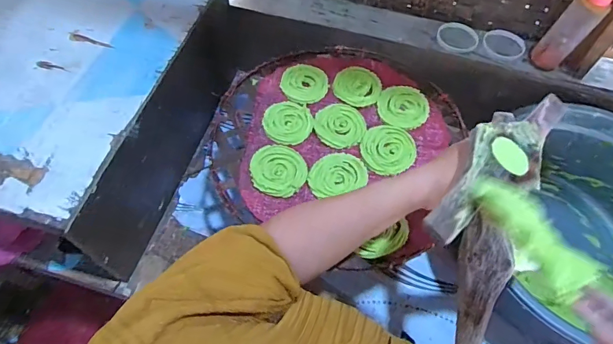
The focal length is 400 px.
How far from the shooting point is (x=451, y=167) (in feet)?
1.319

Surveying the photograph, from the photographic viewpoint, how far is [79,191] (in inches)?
20.01

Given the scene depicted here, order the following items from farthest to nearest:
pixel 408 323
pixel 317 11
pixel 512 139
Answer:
pixel 317 11
pixel 408 323
pixel 512 139

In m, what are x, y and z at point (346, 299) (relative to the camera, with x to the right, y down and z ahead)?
(0.071, 0.227, 0.708)

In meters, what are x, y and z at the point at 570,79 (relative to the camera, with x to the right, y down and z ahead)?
(0.562, -0.197, 0.852)

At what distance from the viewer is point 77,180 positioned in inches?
20.17

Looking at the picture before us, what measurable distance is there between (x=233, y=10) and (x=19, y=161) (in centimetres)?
46.5

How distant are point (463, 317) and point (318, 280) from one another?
300mm

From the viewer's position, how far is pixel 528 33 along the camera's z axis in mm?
884

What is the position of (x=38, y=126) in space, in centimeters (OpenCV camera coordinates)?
(-37.1, -6.3, 55.4)

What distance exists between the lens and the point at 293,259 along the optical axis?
0.421 m

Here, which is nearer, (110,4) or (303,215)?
(303,215)

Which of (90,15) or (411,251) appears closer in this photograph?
(411,251)

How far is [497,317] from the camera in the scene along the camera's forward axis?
66.6 centimetres

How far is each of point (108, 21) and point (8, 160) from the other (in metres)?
0.288

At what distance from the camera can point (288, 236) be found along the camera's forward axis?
0.430 metres

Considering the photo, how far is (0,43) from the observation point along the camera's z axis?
2.107 feet

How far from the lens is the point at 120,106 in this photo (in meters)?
0.581

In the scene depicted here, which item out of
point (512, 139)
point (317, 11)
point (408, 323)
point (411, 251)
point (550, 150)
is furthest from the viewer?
point (317, 11)

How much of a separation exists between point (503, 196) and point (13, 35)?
75.1 centimetres

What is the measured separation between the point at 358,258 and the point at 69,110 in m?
0.458

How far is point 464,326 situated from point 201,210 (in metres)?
0.504

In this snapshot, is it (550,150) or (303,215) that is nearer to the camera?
(303,215)
